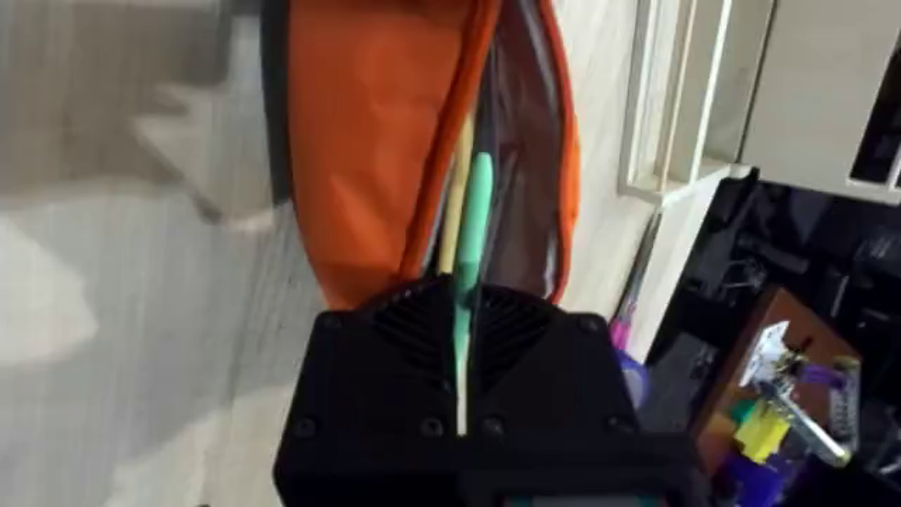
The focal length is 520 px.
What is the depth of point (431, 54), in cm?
17.6
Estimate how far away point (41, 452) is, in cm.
21.9
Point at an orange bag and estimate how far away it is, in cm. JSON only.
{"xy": [380, 65], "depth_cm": 17.9}
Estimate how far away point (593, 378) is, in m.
0.136
